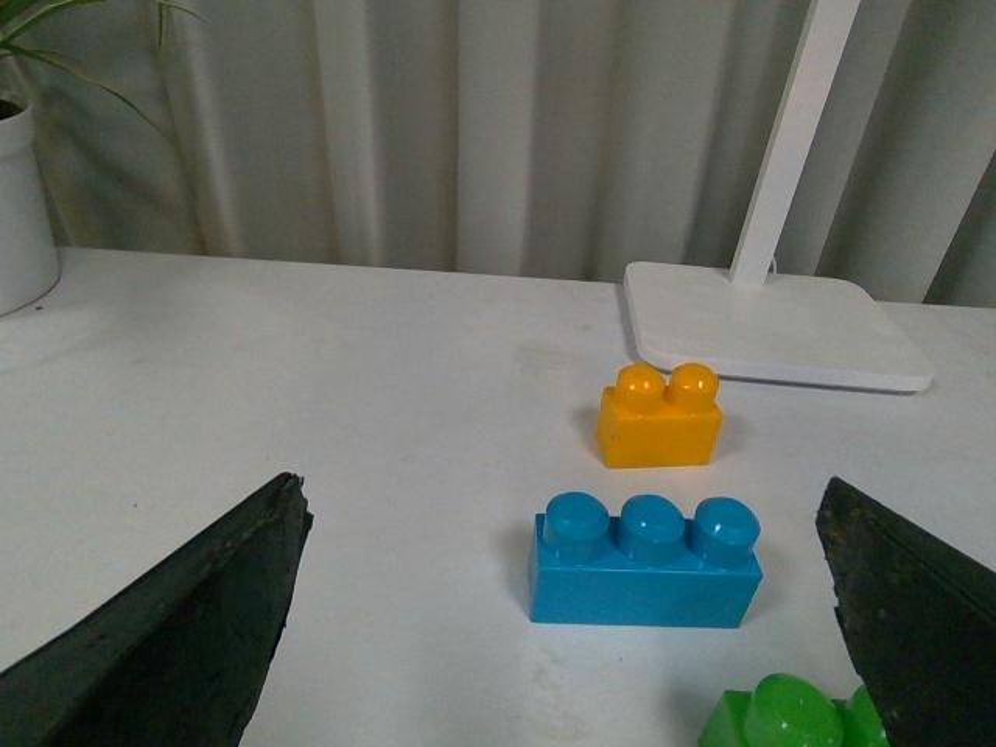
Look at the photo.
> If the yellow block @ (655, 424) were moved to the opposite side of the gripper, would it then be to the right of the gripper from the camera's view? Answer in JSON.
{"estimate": "no"}
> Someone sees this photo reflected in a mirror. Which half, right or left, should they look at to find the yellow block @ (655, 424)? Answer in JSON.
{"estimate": "left"}
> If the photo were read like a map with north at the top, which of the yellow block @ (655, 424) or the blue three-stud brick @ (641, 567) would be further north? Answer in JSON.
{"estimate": "the yellow block"}
